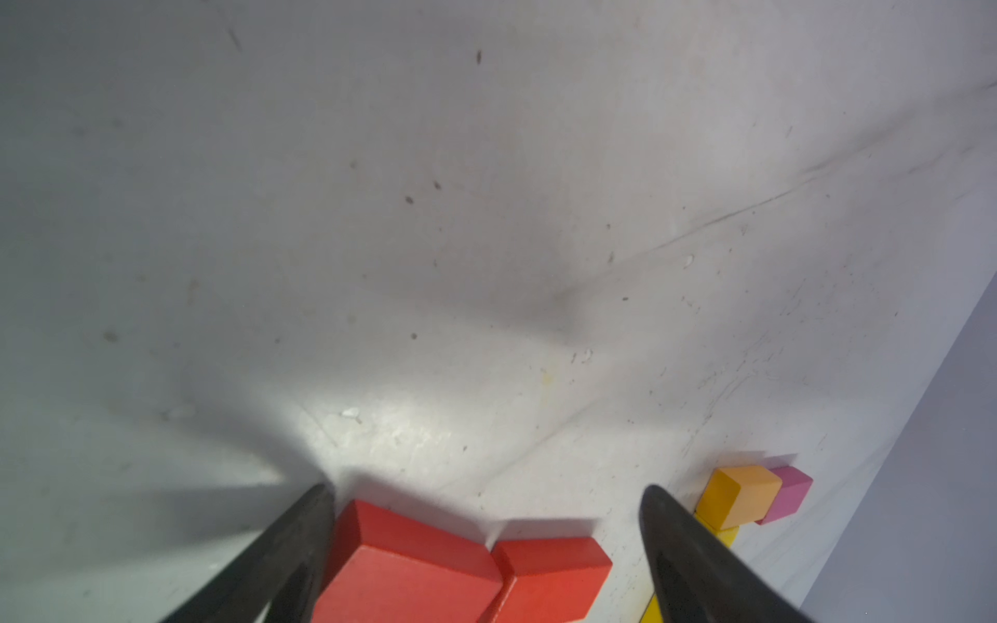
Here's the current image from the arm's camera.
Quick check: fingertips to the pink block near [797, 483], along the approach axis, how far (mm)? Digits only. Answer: 102
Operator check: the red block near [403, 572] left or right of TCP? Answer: left
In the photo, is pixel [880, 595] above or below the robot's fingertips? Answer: below
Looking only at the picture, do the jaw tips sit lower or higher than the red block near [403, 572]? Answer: higher
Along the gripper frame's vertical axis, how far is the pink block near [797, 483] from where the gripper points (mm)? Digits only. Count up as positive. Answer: -124
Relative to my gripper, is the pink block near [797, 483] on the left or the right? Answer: right
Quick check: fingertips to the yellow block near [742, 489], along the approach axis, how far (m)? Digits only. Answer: 0.070
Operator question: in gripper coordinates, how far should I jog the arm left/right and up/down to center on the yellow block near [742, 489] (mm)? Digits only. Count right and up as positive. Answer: +142, -87
